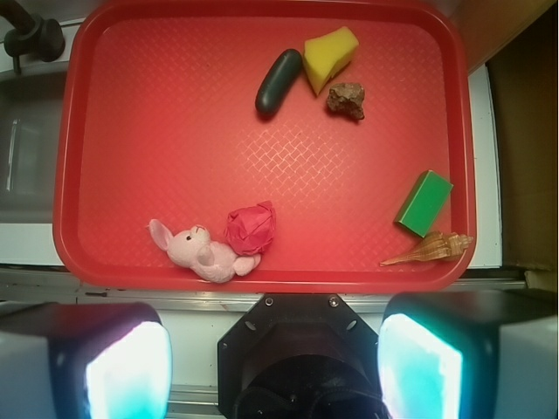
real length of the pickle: 0.074 m
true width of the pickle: 0.027 m
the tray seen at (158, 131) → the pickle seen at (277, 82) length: 0.128 m
